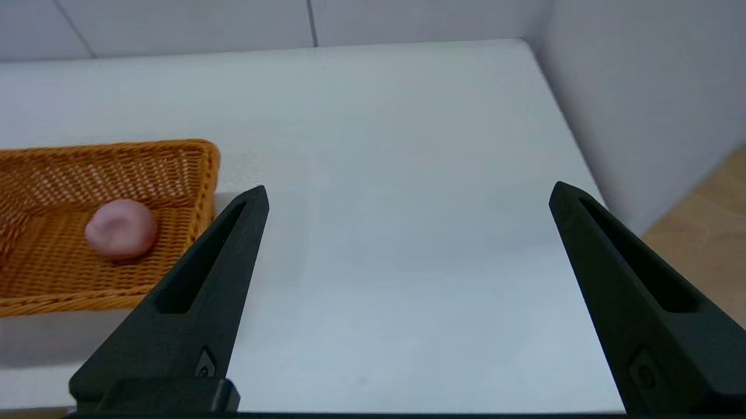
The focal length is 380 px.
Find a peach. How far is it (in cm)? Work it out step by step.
Position in the image: (120, 229)
Endpoints: (95, 213), (151, 247)
Span in pixels = √((151 - 95)² + (247 - 213)²) = 66 px
Physical span ≈ 7.0 cm
Depth = focal length · physical span / span in pixels = 380 · 7.0 / 66 = 40.3 cm
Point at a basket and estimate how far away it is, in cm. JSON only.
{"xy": [70, 169], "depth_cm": 44.4}
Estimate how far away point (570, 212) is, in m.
0.113
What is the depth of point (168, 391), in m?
0.060
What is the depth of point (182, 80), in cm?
66.5
